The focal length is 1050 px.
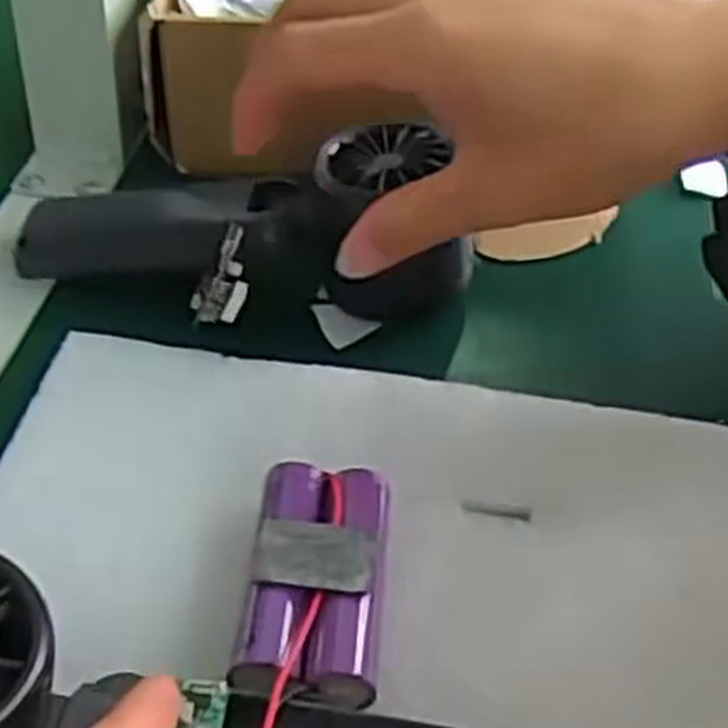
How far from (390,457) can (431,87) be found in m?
0.109

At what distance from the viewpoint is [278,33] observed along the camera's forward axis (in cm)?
28.7

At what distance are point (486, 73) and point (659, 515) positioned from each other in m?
0.141

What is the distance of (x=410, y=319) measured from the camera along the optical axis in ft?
1.261

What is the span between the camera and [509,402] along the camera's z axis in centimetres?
34.2

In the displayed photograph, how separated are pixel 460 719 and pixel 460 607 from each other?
3.9 centimetres

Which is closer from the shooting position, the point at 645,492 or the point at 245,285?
the point at 645,492

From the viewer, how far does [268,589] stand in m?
0.262

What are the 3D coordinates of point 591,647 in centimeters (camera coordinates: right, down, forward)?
(5.9, 7.4, 28.0)

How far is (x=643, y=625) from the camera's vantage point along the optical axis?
0.946 feet

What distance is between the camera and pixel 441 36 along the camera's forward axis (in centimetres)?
27.3

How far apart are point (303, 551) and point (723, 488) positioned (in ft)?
0.456

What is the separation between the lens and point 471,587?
291 mm

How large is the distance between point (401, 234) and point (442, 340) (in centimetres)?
9.3

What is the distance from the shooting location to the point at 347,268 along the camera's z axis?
0.321 metres

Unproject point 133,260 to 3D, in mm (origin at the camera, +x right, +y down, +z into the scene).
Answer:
(-84, -38, 378)

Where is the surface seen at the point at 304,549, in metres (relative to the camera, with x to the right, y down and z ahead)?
(-0.016, 0.047, 0.270)

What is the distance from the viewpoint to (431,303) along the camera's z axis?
0.382 meters
